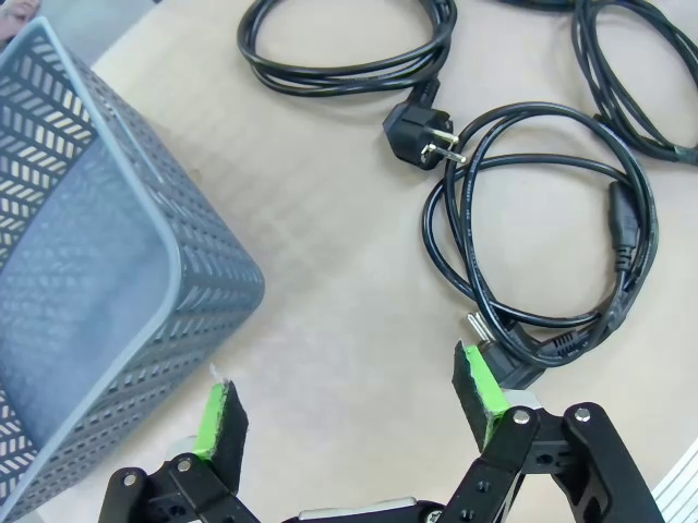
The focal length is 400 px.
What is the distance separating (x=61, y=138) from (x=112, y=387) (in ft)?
0.758

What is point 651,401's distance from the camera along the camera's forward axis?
21.5 centimetres

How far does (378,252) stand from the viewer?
0.794 ft

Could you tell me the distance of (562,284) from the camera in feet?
0.752

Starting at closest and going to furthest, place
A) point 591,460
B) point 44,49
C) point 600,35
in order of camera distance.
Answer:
point 591,460
point 44,49
point 600,35

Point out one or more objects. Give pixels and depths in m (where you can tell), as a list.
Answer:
- grey basket (99,272): 0.257 m
- plugged cable (622,217)

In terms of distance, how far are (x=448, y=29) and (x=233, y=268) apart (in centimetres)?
20.9

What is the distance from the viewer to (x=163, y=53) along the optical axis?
27.3cm

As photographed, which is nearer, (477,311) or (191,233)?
(191,233)

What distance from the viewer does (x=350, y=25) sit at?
25.7 centimetres

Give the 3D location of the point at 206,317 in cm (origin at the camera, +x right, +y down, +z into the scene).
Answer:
(-6.6, 2.3, 17.3)

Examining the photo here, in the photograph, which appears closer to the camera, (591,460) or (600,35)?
(591,460)

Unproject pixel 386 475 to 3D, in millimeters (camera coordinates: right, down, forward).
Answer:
(24, 134, 230)

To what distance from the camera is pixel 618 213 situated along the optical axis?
21.5cm

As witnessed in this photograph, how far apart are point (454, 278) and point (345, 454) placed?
0.429 ft

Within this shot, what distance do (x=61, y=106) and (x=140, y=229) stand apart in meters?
0.117

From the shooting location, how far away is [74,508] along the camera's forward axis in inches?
9.84

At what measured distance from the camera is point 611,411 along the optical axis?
8.60 inches
